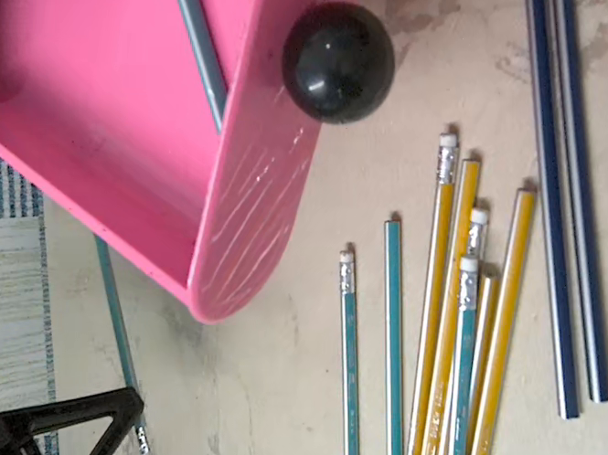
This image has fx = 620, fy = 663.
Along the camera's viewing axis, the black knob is 16 cm out.
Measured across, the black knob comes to 3 cm.
